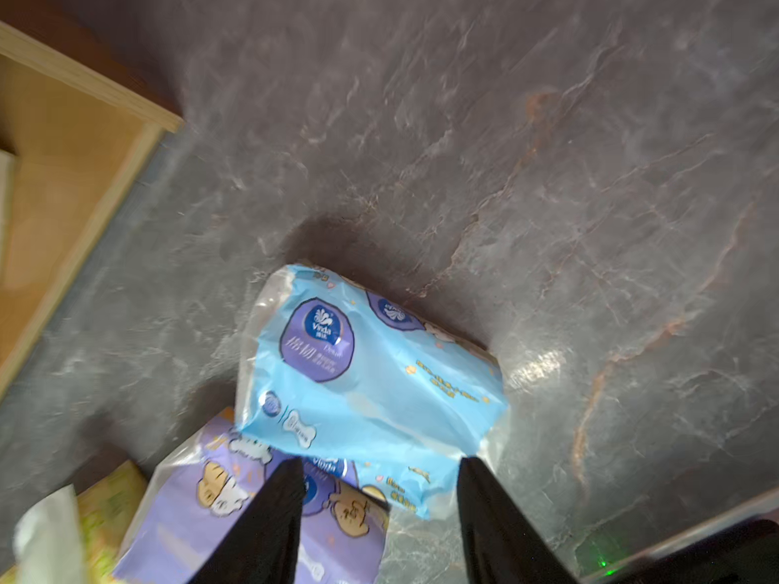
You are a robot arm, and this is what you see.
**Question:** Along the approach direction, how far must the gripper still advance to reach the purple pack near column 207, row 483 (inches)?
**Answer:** 2.8 inches

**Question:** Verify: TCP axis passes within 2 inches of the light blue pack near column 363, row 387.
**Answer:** Yes

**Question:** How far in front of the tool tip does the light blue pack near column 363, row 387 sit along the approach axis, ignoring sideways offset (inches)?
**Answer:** 3.1 inches

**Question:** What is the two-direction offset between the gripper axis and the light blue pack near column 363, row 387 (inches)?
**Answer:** 0.3 inches left and 1.5 inches down

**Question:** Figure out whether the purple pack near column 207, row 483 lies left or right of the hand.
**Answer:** Left

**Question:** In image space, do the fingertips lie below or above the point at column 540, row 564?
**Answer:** Above

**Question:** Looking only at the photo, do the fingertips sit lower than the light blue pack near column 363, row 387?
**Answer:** Yes

